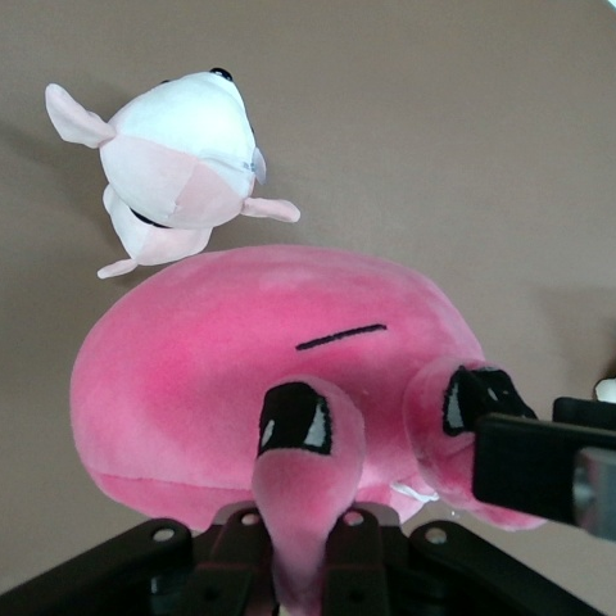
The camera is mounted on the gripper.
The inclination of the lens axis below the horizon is 68 deg.
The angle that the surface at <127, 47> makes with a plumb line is 90 deg.
